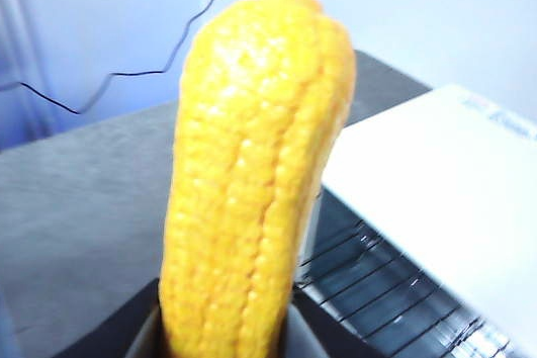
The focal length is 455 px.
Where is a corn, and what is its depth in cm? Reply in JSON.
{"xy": [250, 212], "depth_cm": 9.3}
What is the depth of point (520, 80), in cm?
71.1
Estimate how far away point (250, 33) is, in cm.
8.6
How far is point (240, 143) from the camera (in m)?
0.089
